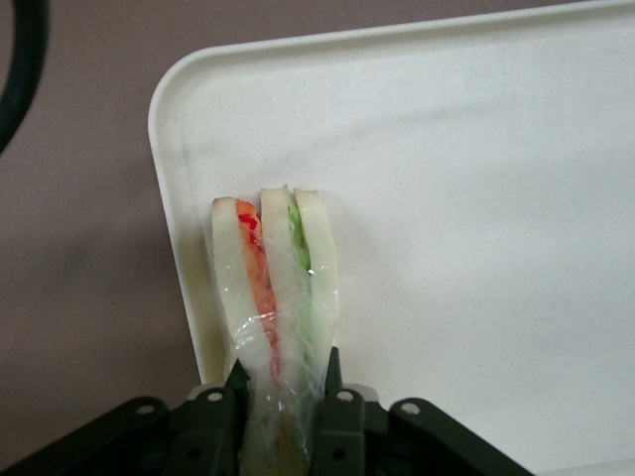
Query: Range to the tray located at x=476, y=198?
Result: 18.8cm.
Query: Of the two, the spot at pixel x=555, y=323 and the sandwich located at x=273, y=298, which one is farther back?
Result: The spot at pixel x=555, y=323.
Query: camera to the spot at pixel x=40, y=343 distance pls
Result: 19.0cm.
Query: Quick one: depth of the spot at pixel x=346, y=318?
Result: 19.4cm.
Query: how far between the tray located at x=476, y=198 and the sandwich located at x=273, y=298
Result: 11.4cm.
Query: Tell me the distance from the camera to the spot at pixel x=445, y=19.
Result: 17.4cm.
Query: Looking at this photo, what's the depth of the spot at pixel x=52, y=437?
Result: 20.1cm.
Query: Give the depth of the spot at pixel x=317, y=93 relative to the camera.
Result: 17.5cm.
